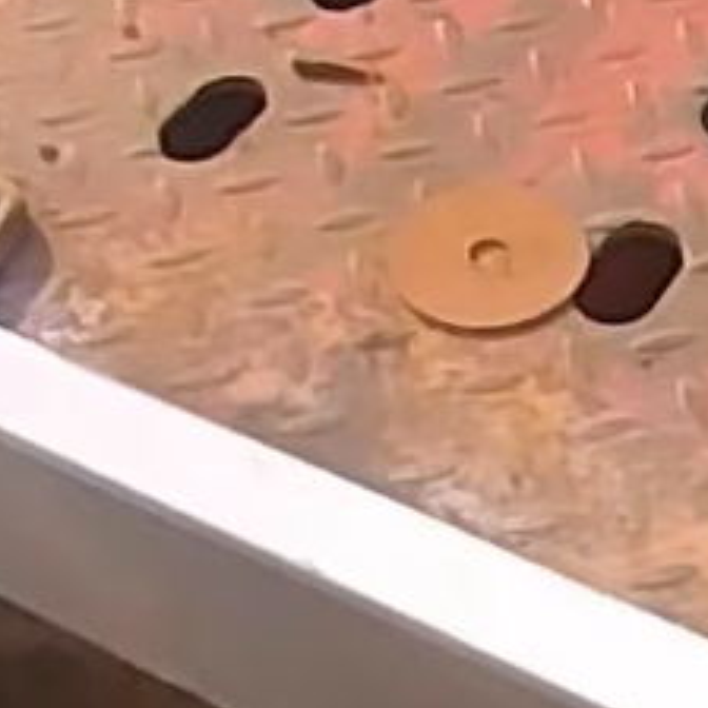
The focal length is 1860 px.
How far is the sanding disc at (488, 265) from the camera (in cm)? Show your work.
Edges: (385, 256), (591, 256)
Real size ≈ 8.0 cm
Apparent size = 591 - 385 = 206 px
Distance = focal length × real size / apparent size = 1860 × 8.0 / 206 = 72.2 cm
